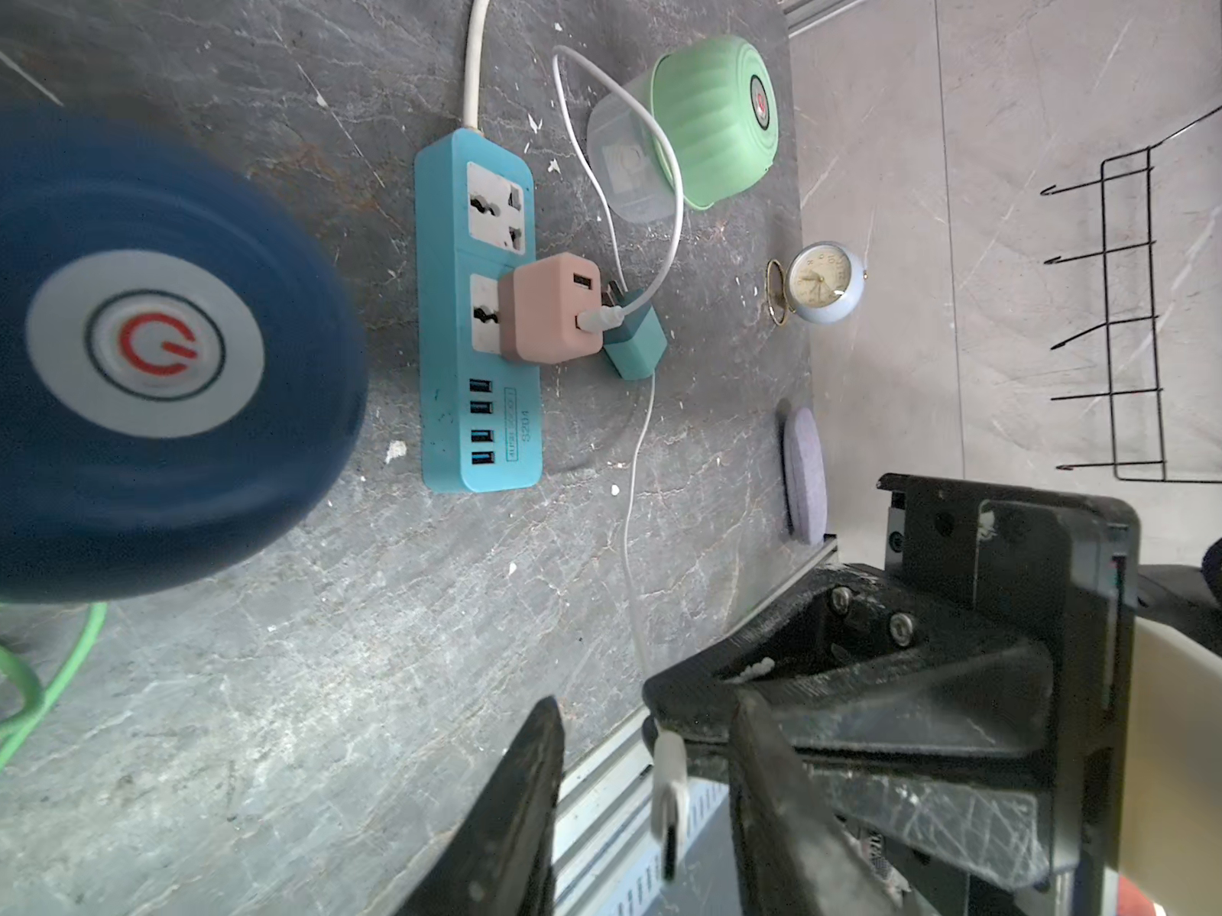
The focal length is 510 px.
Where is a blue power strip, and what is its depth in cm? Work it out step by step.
Position in the image: (473, 179)
Edge pixels: (473, 131), (483, 491)
Size in the image = sqrt((483 - 473)**2 + (491 - 131)**2) = 360 px
True size ~ 15.7 cm
Depth = focal length * true size / size in the image = 510 * 15.7 / 360 = 22.2 cm
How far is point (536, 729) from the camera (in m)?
0.09
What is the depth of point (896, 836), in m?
0.10
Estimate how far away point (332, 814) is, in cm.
20.7
